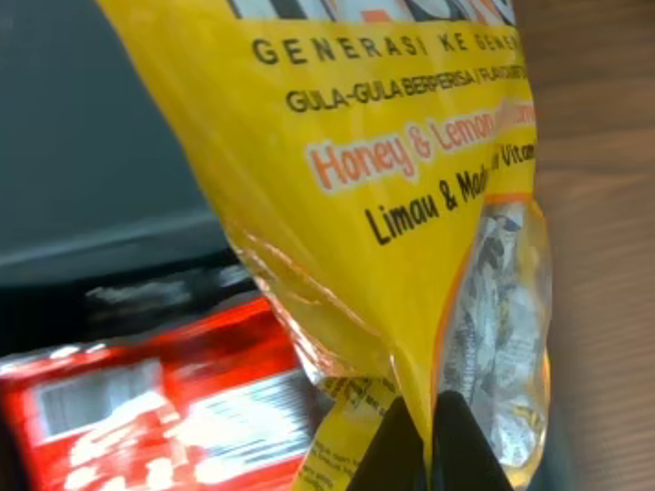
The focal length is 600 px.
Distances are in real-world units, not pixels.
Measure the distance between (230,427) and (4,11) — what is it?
0.686ft

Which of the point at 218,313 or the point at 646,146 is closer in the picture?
the point at 218,313

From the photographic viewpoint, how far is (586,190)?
0.847 feet

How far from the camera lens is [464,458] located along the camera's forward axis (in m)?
0.07

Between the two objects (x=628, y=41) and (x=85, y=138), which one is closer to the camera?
(x=85, y=138)

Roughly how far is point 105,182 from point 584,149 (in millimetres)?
198

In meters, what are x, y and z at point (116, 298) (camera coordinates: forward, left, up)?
(0.264, 0.085, -0.022)

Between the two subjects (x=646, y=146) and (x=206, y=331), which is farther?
(x=646, y=146)

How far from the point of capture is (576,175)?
10.20 inches

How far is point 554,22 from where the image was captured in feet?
0.87

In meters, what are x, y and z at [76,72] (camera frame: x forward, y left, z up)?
(0.250, 0.098, 0.069)

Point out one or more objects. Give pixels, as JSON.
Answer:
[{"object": "yellow sweet packet", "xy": [389, 170]}]

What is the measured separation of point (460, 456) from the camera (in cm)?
7.0

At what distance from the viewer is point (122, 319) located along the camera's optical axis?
0.868ft

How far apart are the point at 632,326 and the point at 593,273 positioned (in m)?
0.03

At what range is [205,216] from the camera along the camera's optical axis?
0.675 ft

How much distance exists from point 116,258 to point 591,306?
0.644 feet

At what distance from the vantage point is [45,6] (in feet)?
0.91
